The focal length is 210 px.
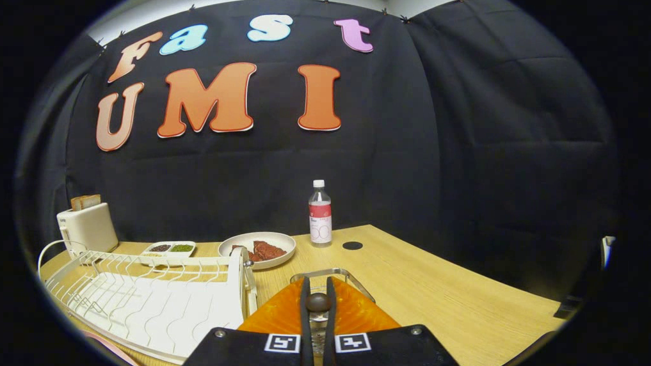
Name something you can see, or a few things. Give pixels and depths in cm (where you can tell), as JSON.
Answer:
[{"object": "orange ribbed plate", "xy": [358, 313], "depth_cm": 8.8}, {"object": "small two-part dish", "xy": [169, 248], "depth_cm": 42.8}, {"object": "black round cap", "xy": [352, 246], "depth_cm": 53.2}, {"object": "white wire dish rack", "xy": [157, 302]}, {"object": "tabletop", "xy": [445, 299], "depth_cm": 23.2}, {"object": "water bottle", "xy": [320, 213]}]

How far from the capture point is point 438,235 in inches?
32.08

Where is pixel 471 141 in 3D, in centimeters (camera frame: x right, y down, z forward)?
(58.5, -19.9, 67.5)

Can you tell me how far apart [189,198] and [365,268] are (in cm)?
59.5

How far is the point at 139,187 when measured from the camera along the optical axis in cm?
52.9

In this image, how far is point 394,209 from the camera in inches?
32.46

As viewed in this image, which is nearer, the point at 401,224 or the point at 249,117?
the point at 249,117

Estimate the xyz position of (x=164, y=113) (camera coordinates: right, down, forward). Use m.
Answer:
(-0.566, -0.297, 0.546)

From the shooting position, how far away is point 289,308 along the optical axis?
9.4cm

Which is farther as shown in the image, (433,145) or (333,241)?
(433,145)

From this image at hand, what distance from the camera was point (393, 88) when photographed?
79.9 centimetres

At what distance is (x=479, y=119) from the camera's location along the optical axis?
0.629 metres

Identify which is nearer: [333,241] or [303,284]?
[303,284]

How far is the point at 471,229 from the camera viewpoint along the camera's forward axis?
2.236 ft

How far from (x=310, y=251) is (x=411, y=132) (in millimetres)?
668

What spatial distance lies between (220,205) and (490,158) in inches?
39.32

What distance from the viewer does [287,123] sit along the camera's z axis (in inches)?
27.22

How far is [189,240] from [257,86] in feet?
2.207
